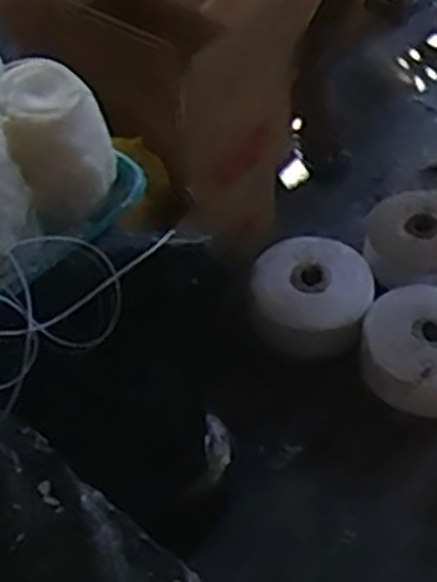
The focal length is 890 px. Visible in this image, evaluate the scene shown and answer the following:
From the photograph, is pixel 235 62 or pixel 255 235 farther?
pixel 255 235

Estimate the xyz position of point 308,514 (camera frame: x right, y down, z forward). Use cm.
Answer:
(14.3, 35.1, 140.0)

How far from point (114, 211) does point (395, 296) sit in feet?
3.01

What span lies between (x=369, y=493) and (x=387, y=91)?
1015 mm

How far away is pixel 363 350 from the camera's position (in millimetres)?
1489

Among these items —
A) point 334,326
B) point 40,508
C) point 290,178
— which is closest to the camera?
point 40,508

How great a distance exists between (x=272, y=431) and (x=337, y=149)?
705 millimetres

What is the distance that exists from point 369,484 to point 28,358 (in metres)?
0.90

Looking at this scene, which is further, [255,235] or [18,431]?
[255,235]

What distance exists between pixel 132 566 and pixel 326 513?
0.98 meters

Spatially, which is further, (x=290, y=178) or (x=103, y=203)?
(x=290, y=178)

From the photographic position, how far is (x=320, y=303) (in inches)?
59.41

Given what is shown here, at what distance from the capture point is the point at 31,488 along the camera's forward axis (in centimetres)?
49.7

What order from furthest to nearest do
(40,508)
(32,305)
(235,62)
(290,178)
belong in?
(290,178) → (235,62) → (32,305) → (40,508)

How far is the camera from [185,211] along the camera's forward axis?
127.7 cm

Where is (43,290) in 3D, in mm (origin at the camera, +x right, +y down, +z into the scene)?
(-123, -1, 639)

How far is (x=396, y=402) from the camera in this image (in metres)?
1.37

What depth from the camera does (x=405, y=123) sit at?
6.423 feet

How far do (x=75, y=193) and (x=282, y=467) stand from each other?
2.845 feet

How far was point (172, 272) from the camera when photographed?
29.58 inches

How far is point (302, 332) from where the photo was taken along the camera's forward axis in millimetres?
1513

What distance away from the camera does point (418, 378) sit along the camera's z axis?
1386 millimetres

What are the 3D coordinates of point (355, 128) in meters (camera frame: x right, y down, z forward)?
(0.305, -0.363, 1.937)
